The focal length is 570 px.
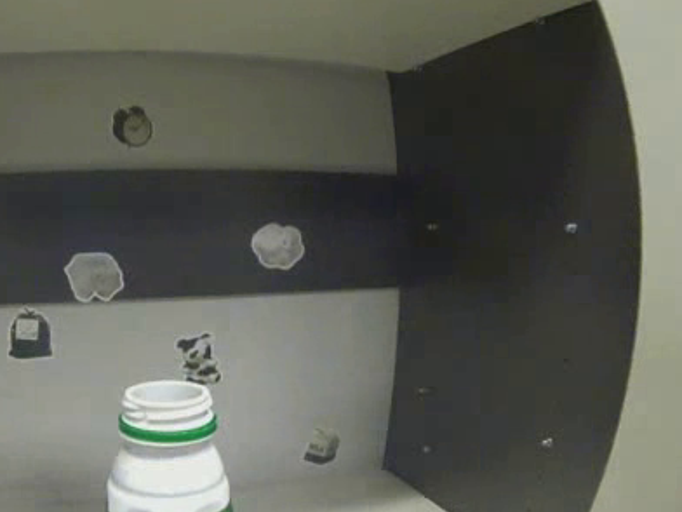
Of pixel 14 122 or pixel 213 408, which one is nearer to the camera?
pixel 14 122

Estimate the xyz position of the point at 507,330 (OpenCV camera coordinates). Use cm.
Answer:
(13.2, 5.9, 41.7)

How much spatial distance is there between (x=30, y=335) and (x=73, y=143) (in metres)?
0.18

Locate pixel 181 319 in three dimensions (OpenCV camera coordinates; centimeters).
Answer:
(-13.3, 6.1, 45.2)

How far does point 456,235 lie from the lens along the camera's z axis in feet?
1.56

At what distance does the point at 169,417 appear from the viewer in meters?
0.19

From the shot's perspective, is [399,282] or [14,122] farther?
[399,282]

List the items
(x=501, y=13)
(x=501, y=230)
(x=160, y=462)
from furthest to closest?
(x=501, y=230)
(x=501, y=13)
(x=160, y=462)

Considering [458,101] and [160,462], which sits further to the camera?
[458,101]

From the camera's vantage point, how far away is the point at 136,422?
0.617 feet

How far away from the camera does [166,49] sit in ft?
1.42

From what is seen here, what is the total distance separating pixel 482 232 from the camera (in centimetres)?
44.4

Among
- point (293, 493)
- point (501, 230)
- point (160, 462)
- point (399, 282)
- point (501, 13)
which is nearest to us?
point (160, 462)

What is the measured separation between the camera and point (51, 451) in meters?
0.40

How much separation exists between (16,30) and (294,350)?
1.271 ft

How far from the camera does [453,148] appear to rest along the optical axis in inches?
18.51

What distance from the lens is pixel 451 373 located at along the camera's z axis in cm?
47.7

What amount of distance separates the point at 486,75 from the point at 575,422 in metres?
0.29

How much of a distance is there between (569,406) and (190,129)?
0.38m

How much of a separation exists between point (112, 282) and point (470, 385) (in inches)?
12.36

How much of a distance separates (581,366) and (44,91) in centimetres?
46.5

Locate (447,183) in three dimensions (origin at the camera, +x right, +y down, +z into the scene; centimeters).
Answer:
(9.7, -7.0, 48.0)

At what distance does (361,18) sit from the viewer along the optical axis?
38.6 cm
